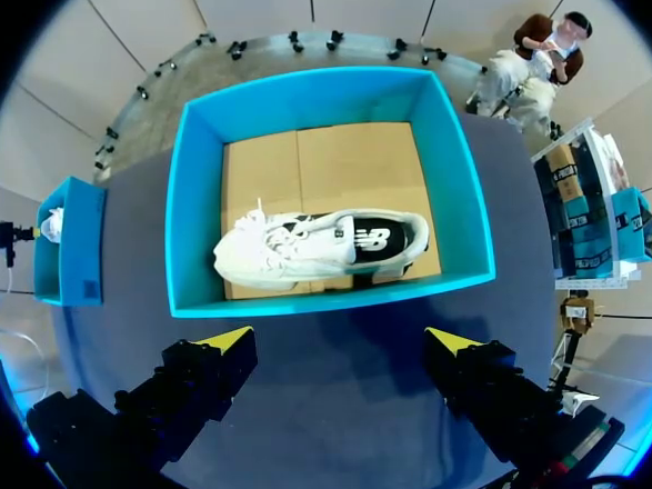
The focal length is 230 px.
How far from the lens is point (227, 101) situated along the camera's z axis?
277mm

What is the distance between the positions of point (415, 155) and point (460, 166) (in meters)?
0.139

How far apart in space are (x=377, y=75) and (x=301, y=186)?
0.697 ft

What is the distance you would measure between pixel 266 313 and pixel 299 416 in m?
0.255

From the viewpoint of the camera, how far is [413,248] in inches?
9.64

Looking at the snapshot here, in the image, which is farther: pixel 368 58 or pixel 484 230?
pixel 368 58

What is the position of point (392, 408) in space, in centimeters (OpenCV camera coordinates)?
(11.1, 28.4, 32.0)

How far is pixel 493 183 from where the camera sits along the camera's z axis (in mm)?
363

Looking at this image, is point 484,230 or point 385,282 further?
point 385,282

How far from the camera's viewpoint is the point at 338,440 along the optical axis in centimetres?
31.5

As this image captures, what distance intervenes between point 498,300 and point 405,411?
0.859ft

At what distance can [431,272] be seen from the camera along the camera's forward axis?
1.131ft

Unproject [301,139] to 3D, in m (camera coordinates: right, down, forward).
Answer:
(-0.045, -0.185, 0.383)

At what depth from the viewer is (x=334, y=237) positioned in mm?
255

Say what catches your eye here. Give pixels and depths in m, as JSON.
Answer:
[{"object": "white shoe", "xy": [314, 246], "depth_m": 0.259}]

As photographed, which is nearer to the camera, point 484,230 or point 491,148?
point 484,230

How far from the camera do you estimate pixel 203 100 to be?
0.852 feet

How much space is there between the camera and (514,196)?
14.07 inches
